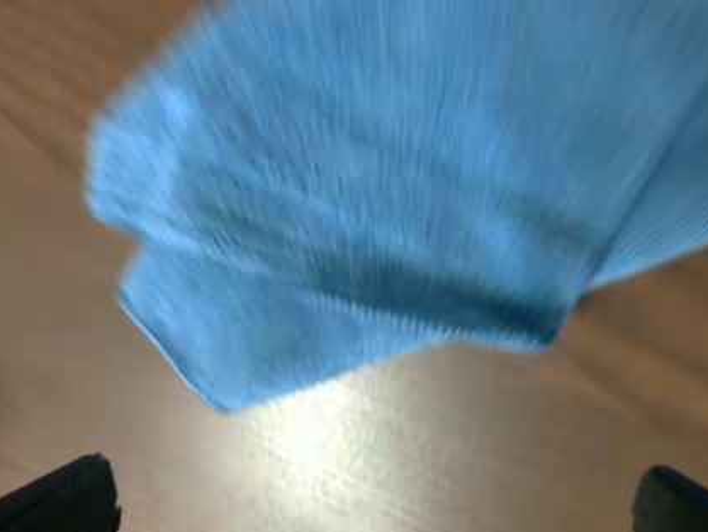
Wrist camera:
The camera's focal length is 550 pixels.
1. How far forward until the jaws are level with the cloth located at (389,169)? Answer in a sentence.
The remaining forward travel before the fingers are even with the cloth located at (389,169) is 13.7 cm.
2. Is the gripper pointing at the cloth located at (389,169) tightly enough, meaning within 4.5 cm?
yes
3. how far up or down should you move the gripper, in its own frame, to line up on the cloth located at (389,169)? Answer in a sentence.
The gripper's vertical error to the cloth located at (389,169), expressed in its own frame, is 3.1 cm up.
